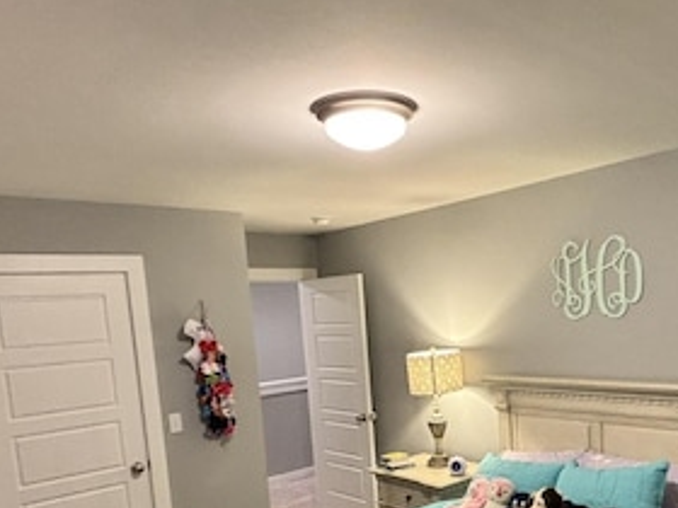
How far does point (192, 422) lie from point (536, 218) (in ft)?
7.68

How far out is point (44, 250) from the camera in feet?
11.8

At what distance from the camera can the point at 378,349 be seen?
4621 millimetres

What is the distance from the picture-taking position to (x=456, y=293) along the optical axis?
392 cm

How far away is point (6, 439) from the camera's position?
3361 millimetres

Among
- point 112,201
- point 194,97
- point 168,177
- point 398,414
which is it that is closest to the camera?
point 194,97

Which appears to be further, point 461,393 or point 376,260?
point 376,260

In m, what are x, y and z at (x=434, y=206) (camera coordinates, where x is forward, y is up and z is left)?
(4.07, 0.28, -0.65)

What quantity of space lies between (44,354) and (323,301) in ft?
6.74

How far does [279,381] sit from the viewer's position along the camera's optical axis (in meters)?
6.72

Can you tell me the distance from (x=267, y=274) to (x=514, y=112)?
312 centimetres

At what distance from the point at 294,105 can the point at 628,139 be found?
54.4 inches

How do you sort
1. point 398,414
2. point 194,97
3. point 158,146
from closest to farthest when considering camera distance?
point 194,97 < point 158,146 < point 398,414

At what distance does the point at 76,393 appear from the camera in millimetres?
3540

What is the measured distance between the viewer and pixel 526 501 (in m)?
2.59

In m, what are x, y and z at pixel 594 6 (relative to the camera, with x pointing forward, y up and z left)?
(1.47, 0.55, -0.60)

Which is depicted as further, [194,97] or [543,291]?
[543,291]

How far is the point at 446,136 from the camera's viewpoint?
2.50 m

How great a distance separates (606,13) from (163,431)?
3189mm

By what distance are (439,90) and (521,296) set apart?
1773 millimetres

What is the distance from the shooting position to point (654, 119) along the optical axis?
2.29 meters

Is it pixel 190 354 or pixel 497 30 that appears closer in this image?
pixel 497 30

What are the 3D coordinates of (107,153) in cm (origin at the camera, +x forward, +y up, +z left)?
(275, 34, 84)
